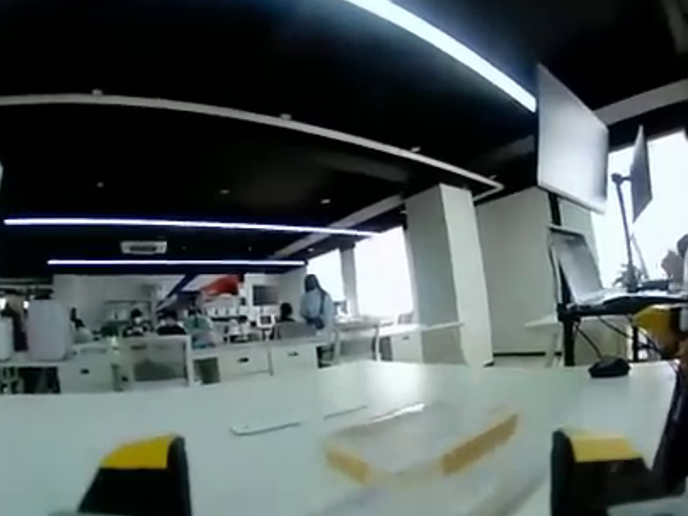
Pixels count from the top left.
Query: What's the depth to the spot at (268, 344) (m)?
Result: 2.93 metres.
Query: The spot at (188, 285) vs the spot at (394, 169): is the first one farther from the camera?
Result: Yes.
Query: What depth would a depth sensor at the camera report for the spot at (421, 302) (m)?
Result: 4.87 metres.
Query: For this image, determine the depth of the spot at (392, 246). Measure in m.
Result: 6.06 metres.
